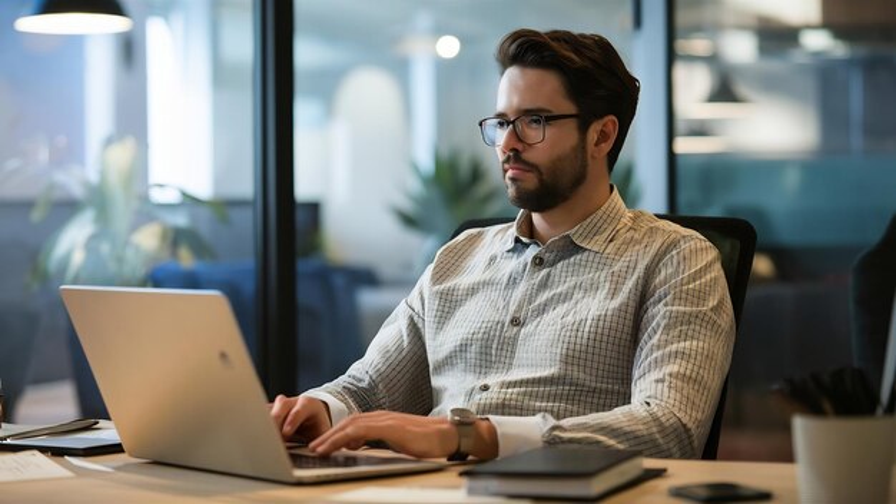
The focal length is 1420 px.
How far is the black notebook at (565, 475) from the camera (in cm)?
166.3
